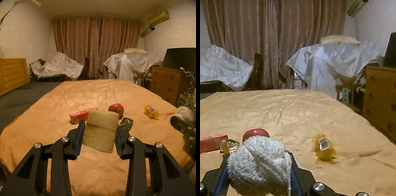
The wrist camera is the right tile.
The distance between the lens and the balled white cloth at 259,167 is eleven centimetres.
Of the wooden dresser at 386,98 and the point at 322,153, the one nearer the lens is the point at 322,153.
The camera sees the point at 275,1 at a depth of two hundred thirty-seven centimetres.
Measured point to point, the wooden dresser at 386,98 and the point at 209,63 are two hundred thirty-two centimetres apart.
